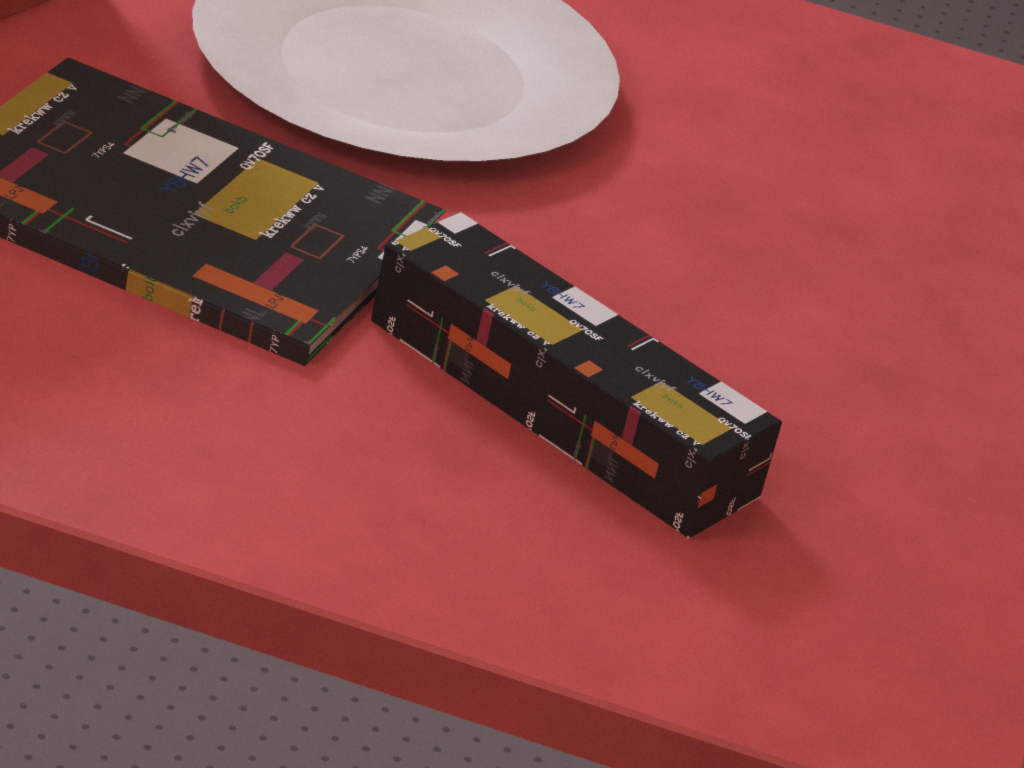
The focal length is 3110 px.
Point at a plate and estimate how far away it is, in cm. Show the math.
Location: (417, 71)
Edges: (226, 80), (619, 80)
Span in pixels = 619 - 226 = 393 px
Actual span ≈ 19.5 cm
Distance = focal length * actual span / span in pixels = 3110 * 19.5 / 393 = 154.3 cm
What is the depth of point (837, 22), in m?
1.630
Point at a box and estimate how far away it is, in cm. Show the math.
Location: (576, 373)
Edges: (384, 251), (760, 496)
Span in pixels = sqrt((760 - 384)^2 + (496 - 251)^2) = 449 px
Actual span ≈ 18.8 cm
Distance = focal length * actual span / span in pixels = 3110 * 18.8 / 449 = 130.2 cm
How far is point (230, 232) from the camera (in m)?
1.341
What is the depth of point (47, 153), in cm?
136.5
